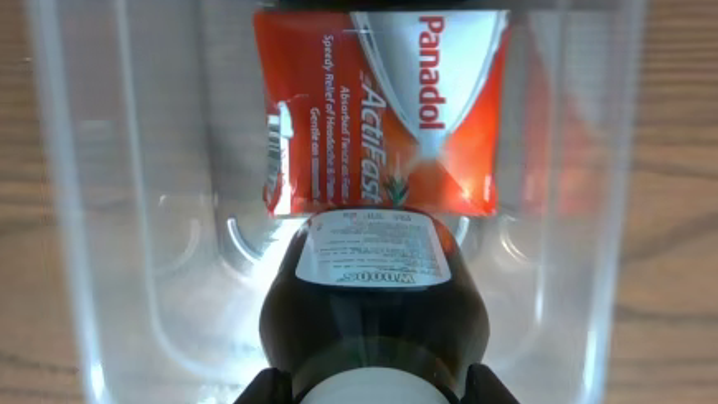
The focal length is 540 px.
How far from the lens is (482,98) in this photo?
0.175 m

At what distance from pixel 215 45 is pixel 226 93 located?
0.019 metres

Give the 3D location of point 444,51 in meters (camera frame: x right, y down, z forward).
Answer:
(0.027, -0.048, 0.171)

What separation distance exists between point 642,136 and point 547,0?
2.70 inches

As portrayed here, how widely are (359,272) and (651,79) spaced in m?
0.172

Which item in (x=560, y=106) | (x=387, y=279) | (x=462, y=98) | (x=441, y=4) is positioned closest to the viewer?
(x=387, y=279)

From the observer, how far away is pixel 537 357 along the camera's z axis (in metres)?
0.242

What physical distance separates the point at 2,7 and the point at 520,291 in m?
0.239

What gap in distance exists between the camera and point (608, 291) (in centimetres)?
23.6

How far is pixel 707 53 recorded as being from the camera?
214 millimetres

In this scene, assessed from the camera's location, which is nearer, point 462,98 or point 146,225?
point 462,98

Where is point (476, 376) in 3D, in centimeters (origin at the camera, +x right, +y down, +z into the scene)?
(1.9, 2.8, 8.6)

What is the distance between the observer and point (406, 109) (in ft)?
0.571

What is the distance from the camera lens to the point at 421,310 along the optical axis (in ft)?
0.328

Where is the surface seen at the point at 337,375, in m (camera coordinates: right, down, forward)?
(-0.003, 0.026, 0.081)

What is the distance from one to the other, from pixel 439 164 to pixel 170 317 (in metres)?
0.139

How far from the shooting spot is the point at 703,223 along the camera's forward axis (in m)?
0.230

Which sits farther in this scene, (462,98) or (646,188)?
(646,188)

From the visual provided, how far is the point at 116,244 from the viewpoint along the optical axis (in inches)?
8.94

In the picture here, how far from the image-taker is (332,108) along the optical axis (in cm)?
17.5

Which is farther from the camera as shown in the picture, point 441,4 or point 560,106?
point 560,106

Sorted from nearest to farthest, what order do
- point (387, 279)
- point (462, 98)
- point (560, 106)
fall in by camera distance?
point (387, 279)
point (462, 98)
point (560, 106)

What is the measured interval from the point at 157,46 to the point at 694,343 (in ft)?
0.871
